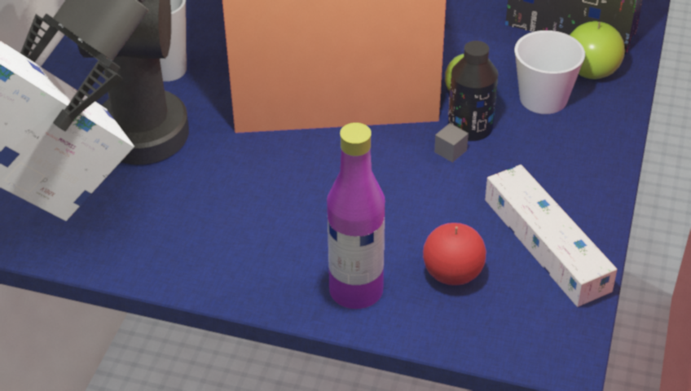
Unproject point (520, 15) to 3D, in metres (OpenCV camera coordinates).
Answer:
(0.241, -0.249, 1.692)

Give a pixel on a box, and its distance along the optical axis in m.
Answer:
(550, 235), 1.369 m

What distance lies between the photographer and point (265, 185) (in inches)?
58.54

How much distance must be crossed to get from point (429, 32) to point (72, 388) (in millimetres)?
1095

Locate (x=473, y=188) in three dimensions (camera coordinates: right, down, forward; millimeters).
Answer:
(155, -8, 1480)

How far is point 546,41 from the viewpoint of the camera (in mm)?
1581

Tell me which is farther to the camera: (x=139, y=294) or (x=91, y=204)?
(x=91, y=204)

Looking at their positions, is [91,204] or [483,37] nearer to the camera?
[91,204]

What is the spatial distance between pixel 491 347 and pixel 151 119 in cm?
50.7

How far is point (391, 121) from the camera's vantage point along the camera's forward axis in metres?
1.564

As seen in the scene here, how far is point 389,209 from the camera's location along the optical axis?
1455mm

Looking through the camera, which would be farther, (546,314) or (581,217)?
(581,217)

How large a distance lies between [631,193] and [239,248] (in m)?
0.474

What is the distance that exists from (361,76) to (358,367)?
0.921 m

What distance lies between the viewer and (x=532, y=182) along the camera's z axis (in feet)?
4.695

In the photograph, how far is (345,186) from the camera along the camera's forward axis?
1.236 meters

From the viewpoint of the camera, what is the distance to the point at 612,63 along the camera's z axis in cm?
158.8

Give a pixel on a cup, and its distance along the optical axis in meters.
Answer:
(547, 58), 1.595 meters

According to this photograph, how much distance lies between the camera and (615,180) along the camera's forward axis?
4.880 ft
